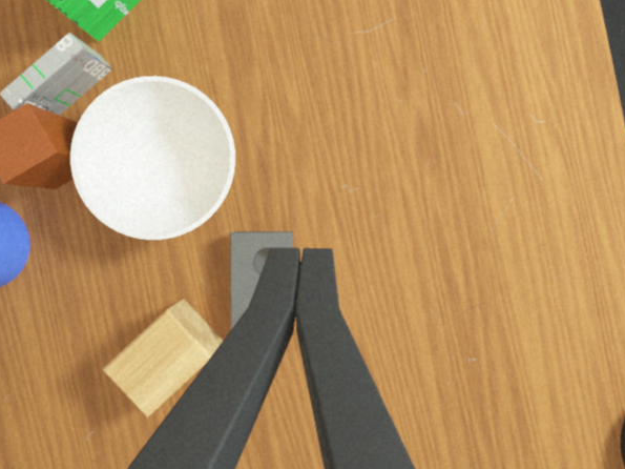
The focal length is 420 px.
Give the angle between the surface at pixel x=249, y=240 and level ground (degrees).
0
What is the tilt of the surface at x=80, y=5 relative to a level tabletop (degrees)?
90
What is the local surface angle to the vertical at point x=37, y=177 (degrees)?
0
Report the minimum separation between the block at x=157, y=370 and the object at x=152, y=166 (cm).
4.3
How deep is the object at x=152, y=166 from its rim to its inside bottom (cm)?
3.6
